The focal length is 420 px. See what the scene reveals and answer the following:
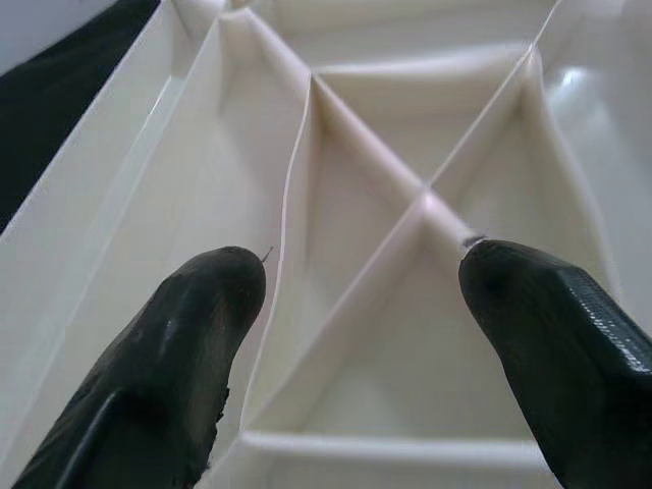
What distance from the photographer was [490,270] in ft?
0.283

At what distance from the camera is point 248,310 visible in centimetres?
9.2

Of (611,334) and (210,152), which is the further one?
(210,152)

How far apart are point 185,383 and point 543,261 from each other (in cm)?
6.3

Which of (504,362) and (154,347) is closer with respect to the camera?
(154,347)

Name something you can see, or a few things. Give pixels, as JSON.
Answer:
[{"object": "white ribbed plastic tabletop", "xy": [408, 113]}]

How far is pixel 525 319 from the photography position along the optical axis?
7.3cm

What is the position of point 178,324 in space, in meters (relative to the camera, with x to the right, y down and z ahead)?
(-0.023, 0.012, 0.063)

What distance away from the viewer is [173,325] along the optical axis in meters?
0.063

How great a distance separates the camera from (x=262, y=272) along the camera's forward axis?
0.100 metres

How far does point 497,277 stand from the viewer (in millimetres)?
83

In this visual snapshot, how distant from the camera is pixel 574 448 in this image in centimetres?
6.3

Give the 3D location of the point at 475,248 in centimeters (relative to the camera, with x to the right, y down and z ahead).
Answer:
(3.4, 0.1, 9.8)

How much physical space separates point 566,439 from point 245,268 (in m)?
0.065

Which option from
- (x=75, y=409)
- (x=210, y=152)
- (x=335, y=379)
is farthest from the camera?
(x=210, y=152)

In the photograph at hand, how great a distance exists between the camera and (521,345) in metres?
0.076

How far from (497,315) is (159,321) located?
0.063m

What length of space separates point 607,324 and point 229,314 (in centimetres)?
6.3
